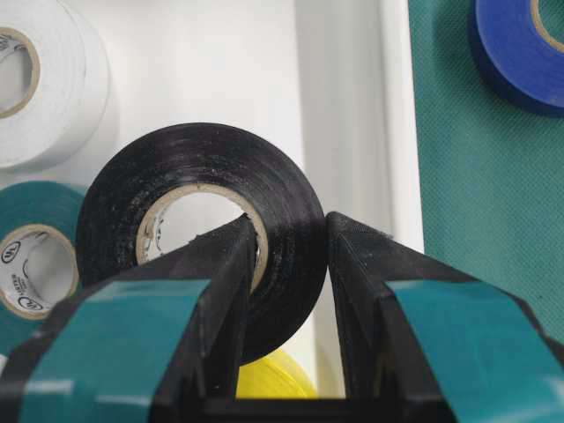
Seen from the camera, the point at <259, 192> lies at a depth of 0.143 metres.
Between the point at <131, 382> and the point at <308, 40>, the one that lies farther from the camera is the point at <308, 40>.
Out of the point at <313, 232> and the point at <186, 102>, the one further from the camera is the point at <186, 102>.
